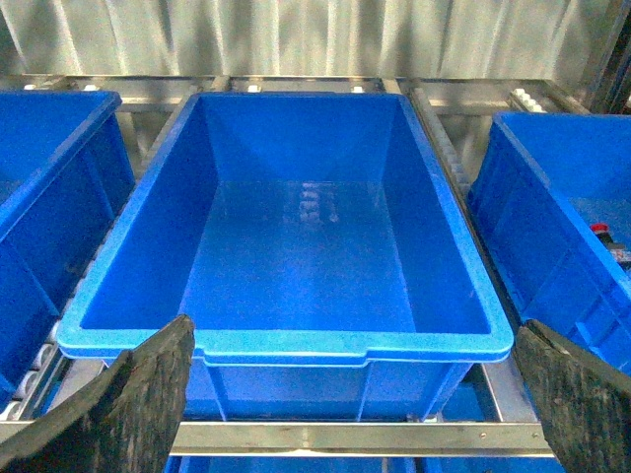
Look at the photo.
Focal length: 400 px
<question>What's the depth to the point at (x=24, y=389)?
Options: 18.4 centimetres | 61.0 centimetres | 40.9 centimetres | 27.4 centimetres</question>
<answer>40.9 centimetres</answer>
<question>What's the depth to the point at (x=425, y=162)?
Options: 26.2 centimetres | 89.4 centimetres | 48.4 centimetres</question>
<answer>48.4 centimetres</answer>
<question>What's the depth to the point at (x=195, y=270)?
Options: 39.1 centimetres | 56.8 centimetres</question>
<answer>56.8 centimetres</answer>
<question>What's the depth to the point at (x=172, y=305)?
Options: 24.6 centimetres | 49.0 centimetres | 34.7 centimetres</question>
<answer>49.0 centimetres</answer>
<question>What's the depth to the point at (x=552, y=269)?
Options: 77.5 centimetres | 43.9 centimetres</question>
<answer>43.9 centimetres</answer>
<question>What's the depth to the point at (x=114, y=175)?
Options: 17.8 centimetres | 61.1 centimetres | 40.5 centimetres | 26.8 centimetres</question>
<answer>61.1 centimetres</answer>
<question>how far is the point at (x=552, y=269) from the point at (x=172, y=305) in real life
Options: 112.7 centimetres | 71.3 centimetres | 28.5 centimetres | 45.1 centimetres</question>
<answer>45.1 centimetres</answer>
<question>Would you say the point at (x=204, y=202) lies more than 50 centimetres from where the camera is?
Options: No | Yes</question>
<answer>Yes</answer>
